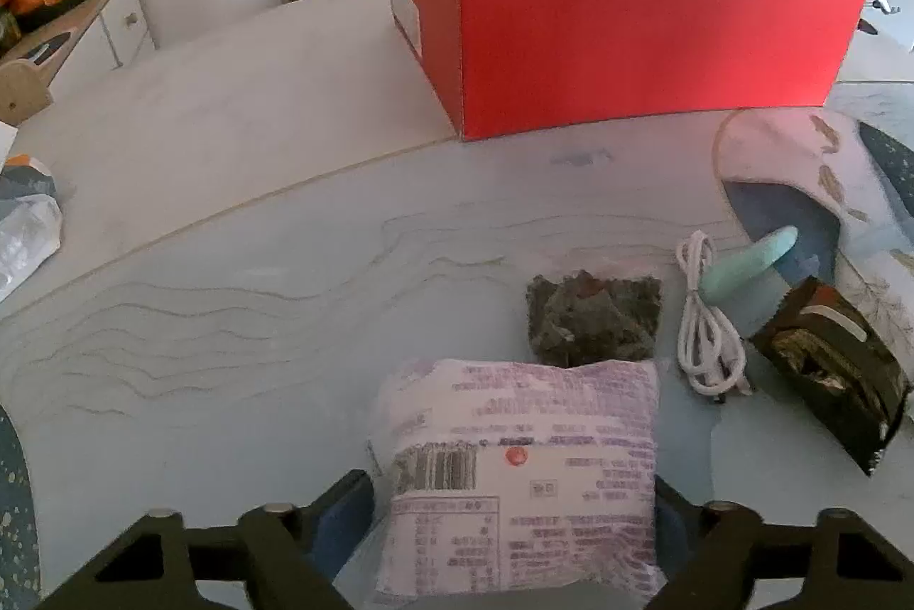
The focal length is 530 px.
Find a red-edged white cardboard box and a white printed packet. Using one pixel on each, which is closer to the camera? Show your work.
Red-edged white cardboard box: pixel (542, 8), depth ≈ 20.5 cm
White printed packet: pixel (518, 476), depth ≈ 11.9 cm
Compare the depths: 11.9 < 20.5
Closer: white printed packet
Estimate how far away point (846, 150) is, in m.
0.284
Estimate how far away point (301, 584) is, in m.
0.071
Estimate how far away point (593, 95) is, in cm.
25.9
